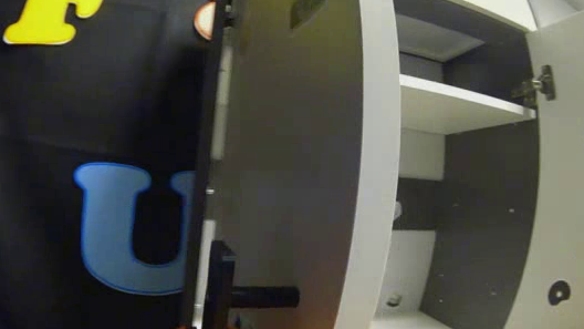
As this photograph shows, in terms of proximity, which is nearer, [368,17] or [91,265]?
[368,17]

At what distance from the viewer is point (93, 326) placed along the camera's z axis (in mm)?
493

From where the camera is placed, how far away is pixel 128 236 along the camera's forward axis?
522 mm

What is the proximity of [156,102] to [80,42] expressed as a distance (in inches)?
7.68

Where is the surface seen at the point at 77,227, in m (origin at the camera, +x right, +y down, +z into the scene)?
(-0.346, 0.121, 0.495)

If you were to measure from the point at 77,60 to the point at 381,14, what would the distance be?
1.921 feet

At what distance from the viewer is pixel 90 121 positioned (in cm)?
51.0

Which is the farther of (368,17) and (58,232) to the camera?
(58,232)

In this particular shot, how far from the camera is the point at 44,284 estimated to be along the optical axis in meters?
0.47

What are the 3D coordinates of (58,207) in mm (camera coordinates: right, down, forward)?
(-380, 83, 485)

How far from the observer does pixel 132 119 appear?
535 millimetres

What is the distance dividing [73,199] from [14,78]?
0.917ft

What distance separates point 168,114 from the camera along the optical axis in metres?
0.56

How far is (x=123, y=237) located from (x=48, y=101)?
0.980 ft

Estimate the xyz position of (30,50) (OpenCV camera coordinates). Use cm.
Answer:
(-45.3, -24.2, 47.5)

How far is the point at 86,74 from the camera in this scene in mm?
511

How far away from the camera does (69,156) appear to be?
49.5 cm

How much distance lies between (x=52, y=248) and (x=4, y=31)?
1.570 ft

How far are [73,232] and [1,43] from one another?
1.411 feet

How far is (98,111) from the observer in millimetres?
516
